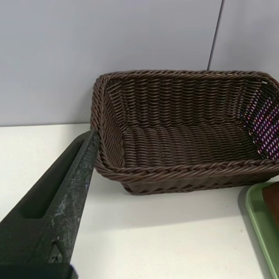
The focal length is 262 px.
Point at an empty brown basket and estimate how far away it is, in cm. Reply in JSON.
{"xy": [195, 169], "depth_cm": 30.8}
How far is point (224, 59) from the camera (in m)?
0.42
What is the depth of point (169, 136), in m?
0.46
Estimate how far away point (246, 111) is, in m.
0.48
